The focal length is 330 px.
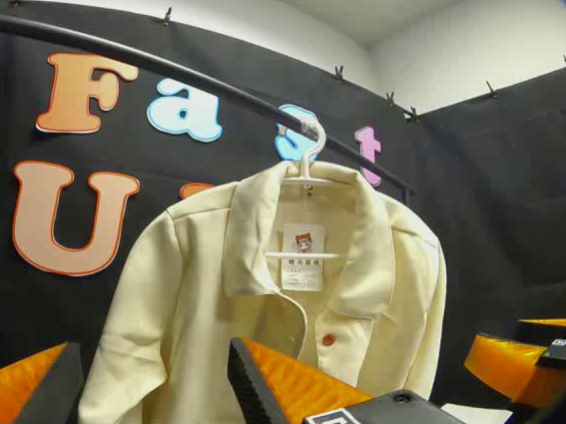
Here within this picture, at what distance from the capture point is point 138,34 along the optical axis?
851mm

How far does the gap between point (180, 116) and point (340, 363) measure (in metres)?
0.823

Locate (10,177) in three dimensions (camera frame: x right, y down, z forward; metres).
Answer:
(-0.648, -0.097, 0.562)

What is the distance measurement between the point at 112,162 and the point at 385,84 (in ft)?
8.789

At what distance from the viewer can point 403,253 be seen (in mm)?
403

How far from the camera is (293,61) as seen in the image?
4.023 feet

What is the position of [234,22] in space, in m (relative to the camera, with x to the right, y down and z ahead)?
(-0.184, -1.328, 1.668)

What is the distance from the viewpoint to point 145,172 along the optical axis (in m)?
0.754

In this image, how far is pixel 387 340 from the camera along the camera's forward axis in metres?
0.376

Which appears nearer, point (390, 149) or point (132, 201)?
point (132, 201)

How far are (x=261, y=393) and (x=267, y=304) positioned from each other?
0.801ft

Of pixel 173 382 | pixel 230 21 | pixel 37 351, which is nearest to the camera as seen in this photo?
pixel 173 382

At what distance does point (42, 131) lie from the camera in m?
0.620

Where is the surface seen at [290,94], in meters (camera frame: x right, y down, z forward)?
(0.058, -0.491, 1.139)

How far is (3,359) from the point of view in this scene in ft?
1.638

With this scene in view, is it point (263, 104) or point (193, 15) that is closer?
point (263, 104)

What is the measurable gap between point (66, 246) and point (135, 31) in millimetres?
850

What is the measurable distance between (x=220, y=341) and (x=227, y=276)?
0.088 meters

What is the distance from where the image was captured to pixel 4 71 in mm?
567

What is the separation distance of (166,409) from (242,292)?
199 millimetres

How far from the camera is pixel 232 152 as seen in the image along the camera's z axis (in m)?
0.921

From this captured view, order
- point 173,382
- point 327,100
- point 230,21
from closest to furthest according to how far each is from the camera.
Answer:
1. point 173,382
2. point 327,100
3. point 230,21

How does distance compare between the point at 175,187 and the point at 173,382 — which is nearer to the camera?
the point at 173,382
